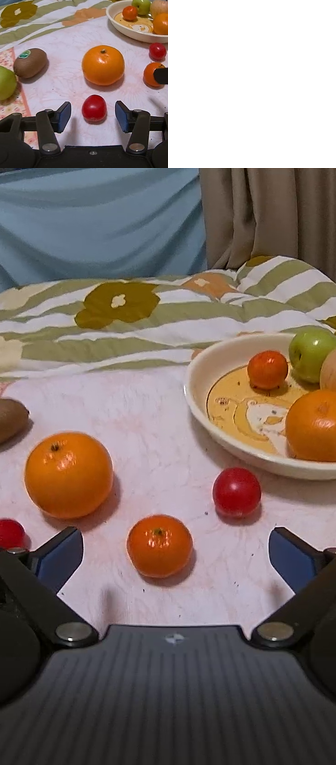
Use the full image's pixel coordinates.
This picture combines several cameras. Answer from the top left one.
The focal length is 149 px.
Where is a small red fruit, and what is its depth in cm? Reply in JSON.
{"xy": [94, 108], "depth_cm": 16.5}
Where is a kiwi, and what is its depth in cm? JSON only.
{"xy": [30, 62], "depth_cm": 21.3}
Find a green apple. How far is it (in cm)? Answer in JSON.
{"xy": [0, 82], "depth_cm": 17.8}
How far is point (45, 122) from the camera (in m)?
0.09
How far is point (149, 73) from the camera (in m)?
0.20
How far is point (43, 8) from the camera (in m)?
0.75
